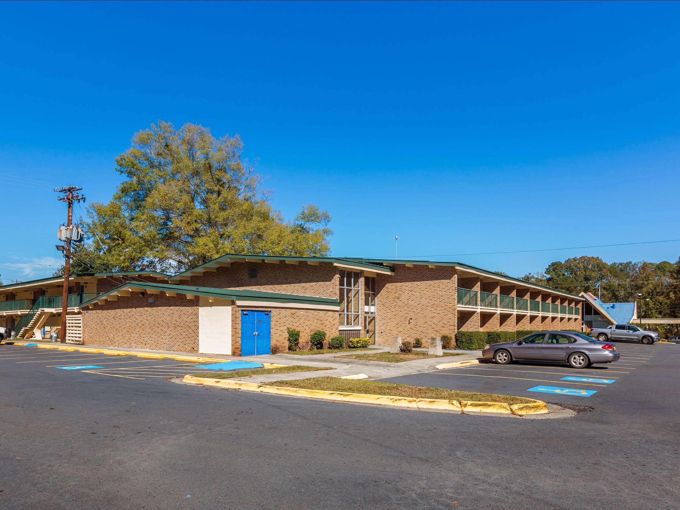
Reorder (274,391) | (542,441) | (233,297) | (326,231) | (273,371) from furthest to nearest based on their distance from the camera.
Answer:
(326,231) → (233,297) → (273,371) → (274,391) → (542,441)

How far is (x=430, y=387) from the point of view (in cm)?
1310

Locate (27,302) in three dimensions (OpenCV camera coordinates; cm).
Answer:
(-2749, 414, 4448)

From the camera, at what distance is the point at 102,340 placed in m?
30.9

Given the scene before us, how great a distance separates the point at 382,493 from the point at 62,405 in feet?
24.0

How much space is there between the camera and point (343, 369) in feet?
57.6

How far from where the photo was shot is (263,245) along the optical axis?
42361mm

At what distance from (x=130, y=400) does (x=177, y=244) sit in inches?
1362

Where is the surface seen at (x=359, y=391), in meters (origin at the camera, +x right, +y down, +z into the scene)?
(0.44, 3.10, 11.66)

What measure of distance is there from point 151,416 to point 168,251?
35460 millimetres

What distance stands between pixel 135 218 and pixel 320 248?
670 inches

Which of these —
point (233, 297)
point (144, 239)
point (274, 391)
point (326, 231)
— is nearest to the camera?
point (274, 391)

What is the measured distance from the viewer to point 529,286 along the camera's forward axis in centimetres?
4345

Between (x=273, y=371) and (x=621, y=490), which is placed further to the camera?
(x=273, y=371)

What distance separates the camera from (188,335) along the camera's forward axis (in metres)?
25.0

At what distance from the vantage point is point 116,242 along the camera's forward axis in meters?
43.4

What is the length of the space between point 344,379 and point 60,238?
1198 inches

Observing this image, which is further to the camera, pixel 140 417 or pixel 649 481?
pixel 140 417

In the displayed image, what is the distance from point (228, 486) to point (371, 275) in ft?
90.9

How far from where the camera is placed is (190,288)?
80.1 feet

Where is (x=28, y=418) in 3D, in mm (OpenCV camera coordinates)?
(-5237, 2743, 8511)

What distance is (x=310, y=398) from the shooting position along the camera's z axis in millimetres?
11292

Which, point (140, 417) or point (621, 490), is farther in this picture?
point (140, 417)
